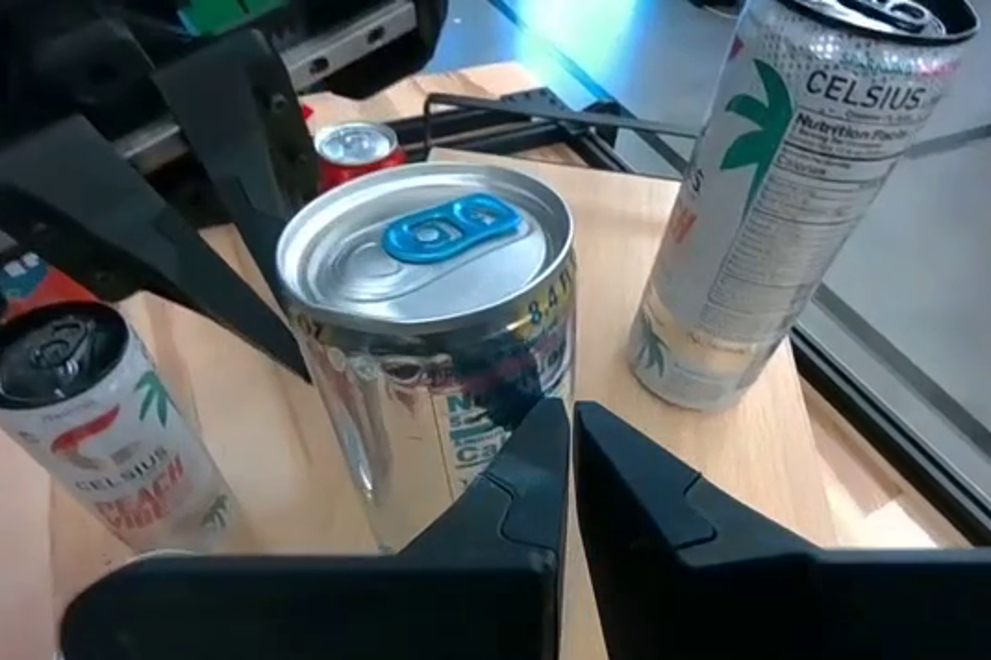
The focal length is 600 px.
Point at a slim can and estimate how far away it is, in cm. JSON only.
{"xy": [841, 65], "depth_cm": 14.1}
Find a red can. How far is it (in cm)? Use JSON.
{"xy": [360, 149], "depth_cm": 39.6}
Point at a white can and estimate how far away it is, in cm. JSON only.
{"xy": [63, 379], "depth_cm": 22.6}
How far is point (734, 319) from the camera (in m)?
0.204
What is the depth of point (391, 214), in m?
0.121
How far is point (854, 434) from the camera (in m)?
0.425
